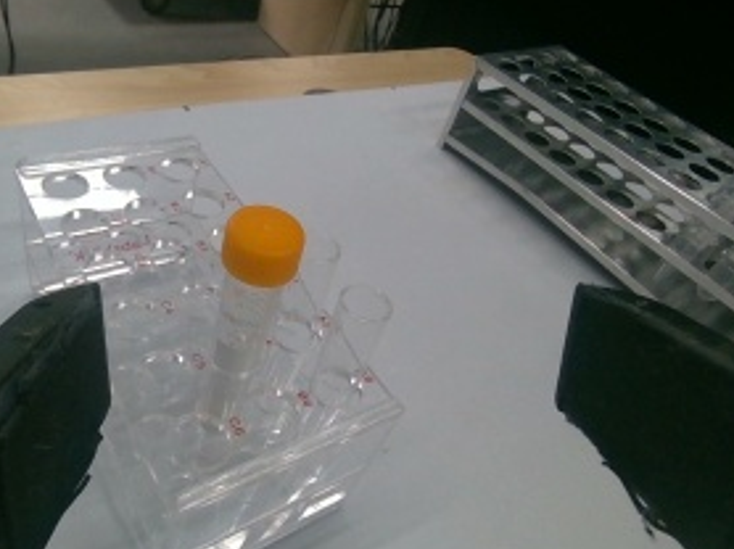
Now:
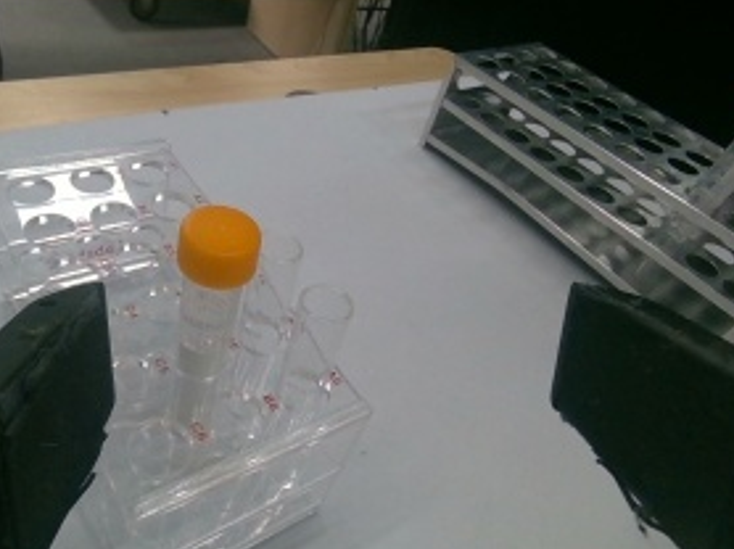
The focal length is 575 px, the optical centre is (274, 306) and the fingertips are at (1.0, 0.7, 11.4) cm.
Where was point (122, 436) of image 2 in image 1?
[159, 430]
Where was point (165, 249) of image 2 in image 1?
[196, 246]
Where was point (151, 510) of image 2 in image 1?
[193, 502]
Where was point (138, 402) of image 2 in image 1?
[173, 396]
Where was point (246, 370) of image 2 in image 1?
[277, 367]
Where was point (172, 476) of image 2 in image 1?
[208, 469]
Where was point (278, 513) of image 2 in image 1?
[303, 508]
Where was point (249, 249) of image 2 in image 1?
[293, 248]
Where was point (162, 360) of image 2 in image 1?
[199, 355]
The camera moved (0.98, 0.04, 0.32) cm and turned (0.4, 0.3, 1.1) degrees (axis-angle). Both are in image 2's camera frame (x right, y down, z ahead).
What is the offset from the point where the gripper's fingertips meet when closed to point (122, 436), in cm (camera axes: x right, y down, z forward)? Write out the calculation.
Same point in image 1: (159, 430)
Lens distortion: small
With the camera's turn undone = (159, 430) rotated by (-0.4, -0.3, -1.1) degrees = (158, 437)
Disparity in x = 158 - 122 = 36 px
Pixels from centre = 158 - 274 = -116 px
Depth = (focal length * move right - pixels from centre * move ahead) / disparity = (575 * 0.98 - (-116) * 0.32) / 36 = (563.5 - (-37.12)) / 36 = 600.62 / 36 = 16.7 cm
Right of the camera = (x - centre x) * depth / focal length = (122 - 274) * 16.7 / 575 = -4.4 cm
Down from the camera = (y - centre y) * depth / focal length = (436 - 306) * 16.7 / 575 = 3.8 cm
Offset = (right, down, depth) - fingertips = (-4.4, 3.8, 16.7) - (1.0, 0.7, 11.4) = (-5.4, 3.1, 5.3) cm
Between the fingers? no
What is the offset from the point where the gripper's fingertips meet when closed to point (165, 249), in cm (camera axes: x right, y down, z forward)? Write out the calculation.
Same point in image 1: (196, 246)
Lens distortion: small
With the camera's turn undone = (196, 246) rotated by (-0.4, -0.3, -1.1) degrees = (192, 252)
Disparity in x = 192 - 165 = 27 px
Pixels from centre = 192 - 274 = -82 px
Depth = (focal length * move right - pixels from centre * move ahead) / disparity = (575 * 0.98 - (-82) * 0.32) / 27 = (563.5 - (-26.24)) / 27 = 589.74 / 27 = 21.8 cm
Right of the camera = (x - centre x) * depth / focal length = (165 - 274) * 21.8 / 575 = -4.1 cm
Down from the camera = (y - centre y) * depth / focal length = (249 - 306) * 21.8 / 575 = -2.2 cm
Offset = (right, down, depth) - fingertips = (-4.1, -2.2, 21.8) - (1.0, 0.7, 11.4) = (-5.1, -2.9, 10.4) cm
Between the fingers? no
